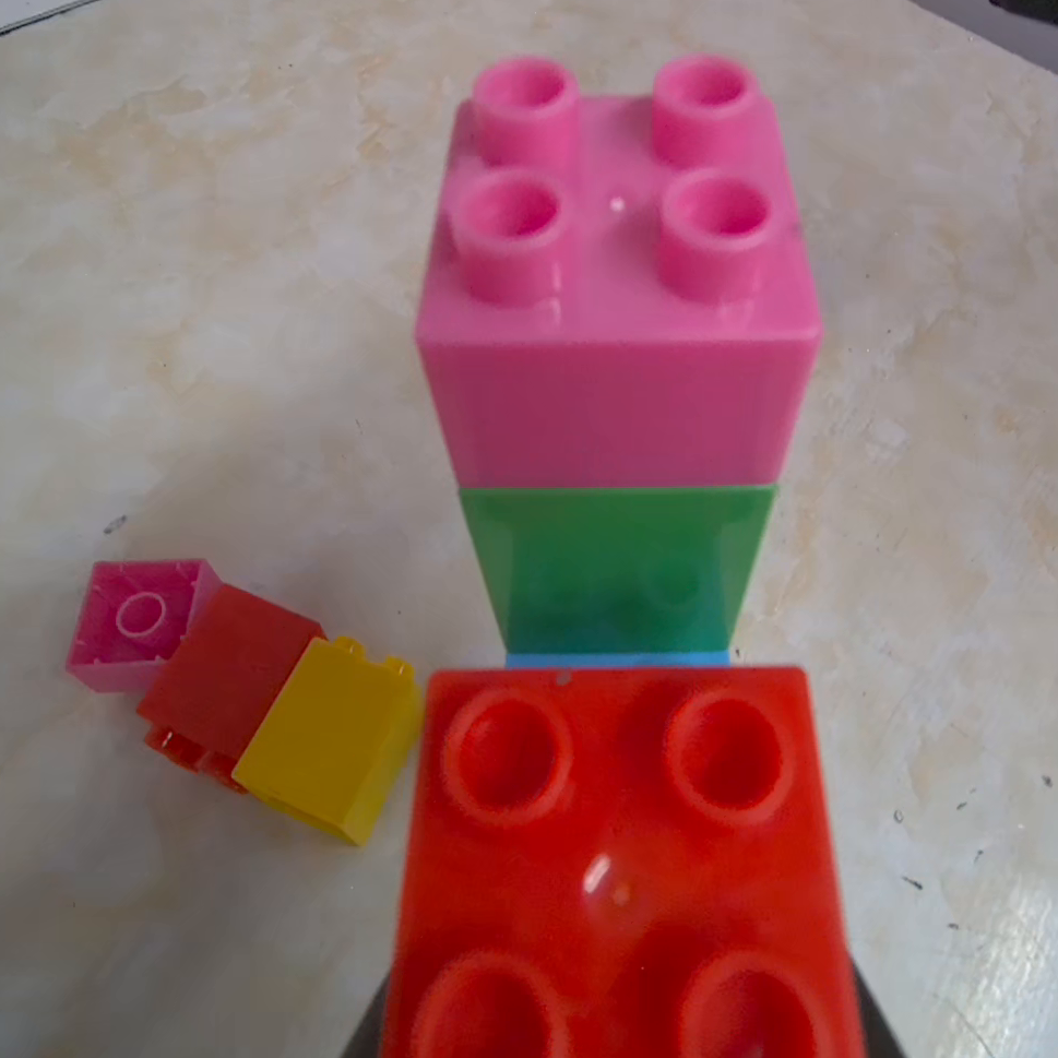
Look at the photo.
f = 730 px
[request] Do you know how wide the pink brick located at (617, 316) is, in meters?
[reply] approx. 0.033 m
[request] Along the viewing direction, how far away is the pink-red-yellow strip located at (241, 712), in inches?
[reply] approx. 7.5 in
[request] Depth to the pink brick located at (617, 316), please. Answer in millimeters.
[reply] approx. 60 mm
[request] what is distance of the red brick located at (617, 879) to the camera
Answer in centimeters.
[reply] approx. 5.8 cm
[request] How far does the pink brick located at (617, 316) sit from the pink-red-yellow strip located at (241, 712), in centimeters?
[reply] approx. 17.7 cm
